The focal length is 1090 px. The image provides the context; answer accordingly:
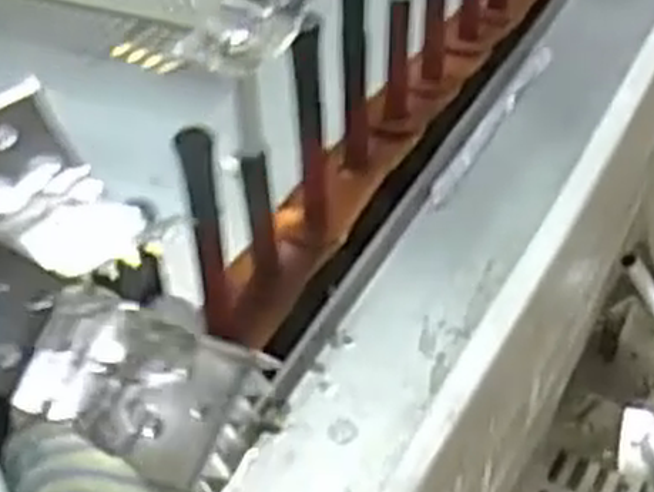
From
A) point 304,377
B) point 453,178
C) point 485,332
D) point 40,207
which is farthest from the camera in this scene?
point 453,178

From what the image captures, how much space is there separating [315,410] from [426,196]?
17.3 centimetres

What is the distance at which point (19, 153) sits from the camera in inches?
17.14

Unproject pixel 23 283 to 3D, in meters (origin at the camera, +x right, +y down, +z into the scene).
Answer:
(-0.102, 0.012, 0.366)

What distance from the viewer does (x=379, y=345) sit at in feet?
2.004

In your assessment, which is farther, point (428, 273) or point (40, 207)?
point (428, 273)

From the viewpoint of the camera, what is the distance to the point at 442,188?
68.9 cm

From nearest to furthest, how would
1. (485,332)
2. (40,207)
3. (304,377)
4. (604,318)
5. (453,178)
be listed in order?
(40,207), (485,332), (304,377), (453,178), (604,318)

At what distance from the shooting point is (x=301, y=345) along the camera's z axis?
2.010ft

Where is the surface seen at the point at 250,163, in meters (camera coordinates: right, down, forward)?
(-0.039, -0.042, 0.549)

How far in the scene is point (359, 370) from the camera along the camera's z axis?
1.968ft

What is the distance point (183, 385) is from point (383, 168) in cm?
34.9

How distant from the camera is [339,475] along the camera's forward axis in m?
0.549

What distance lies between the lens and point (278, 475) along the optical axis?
0.553 m

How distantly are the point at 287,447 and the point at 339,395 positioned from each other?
42 millimetres

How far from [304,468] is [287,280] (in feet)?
0.382

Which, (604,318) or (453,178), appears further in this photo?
(604,318)

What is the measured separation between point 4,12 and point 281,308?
1.357ft

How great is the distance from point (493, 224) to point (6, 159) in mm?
326

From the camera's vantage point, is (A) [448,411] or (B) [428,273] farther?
(B) [428,273]

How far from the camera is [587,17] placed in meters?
0.791

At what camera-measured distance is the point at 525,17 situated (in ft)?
2.584

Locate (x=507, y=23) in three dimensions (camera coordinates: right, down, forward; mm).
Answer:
(130, -160, 780)
